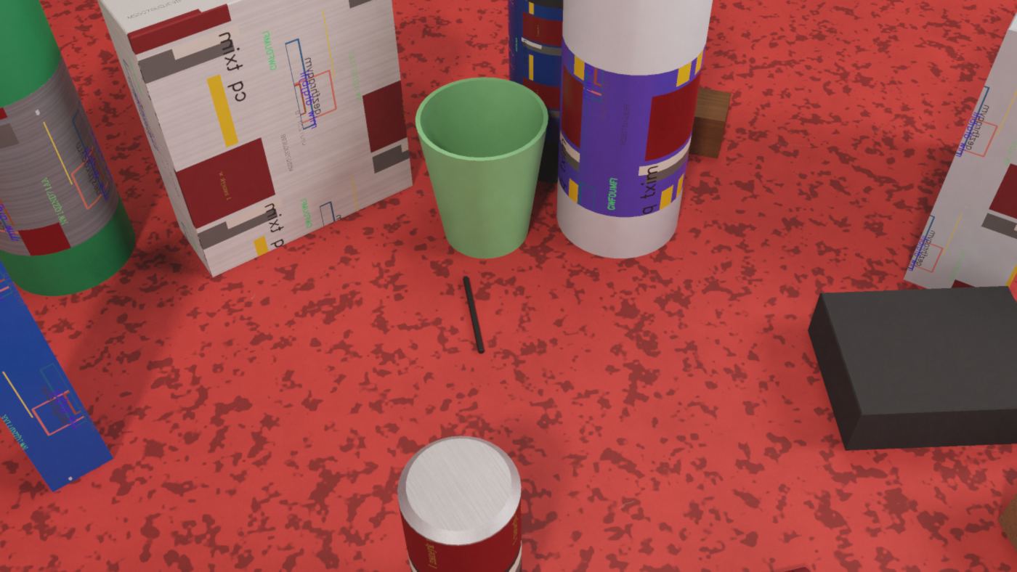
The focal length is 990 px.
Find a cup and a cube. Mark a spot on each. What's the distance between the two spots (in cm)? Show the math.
Cup: pixel (483, 186), depth ≈ 63.2 cm
Cube: pixel (709, 123), depth ≈ 74.2 cm
Difference in the image plane ≈ 17.6 cm
Depth difference = 74.2 - 63.2 = 11.0 cm
Distance = √(difference in the image plane² + depth difference²) = √(17.6² + 11.0²) = 20.8 cm
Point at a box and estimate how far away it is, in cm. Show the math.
Pixel: (919, 366)
Opposite edges: (911, 290), (917, 447)
Apparent size = √((917 - 911)² + (447 - 290)²) = 157 px
Physical size ≈ 9.9 cm
Depth = focal length · physical size / apparent size = 990 · 9.9 / 157 = 62.4 cm
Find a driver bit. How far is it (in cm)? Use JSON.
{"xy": [473, 315], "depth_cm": 65.6}
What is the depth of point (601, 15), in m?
0.558
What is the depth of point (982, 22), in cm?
88.3
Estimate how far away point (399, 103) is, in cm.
68.8
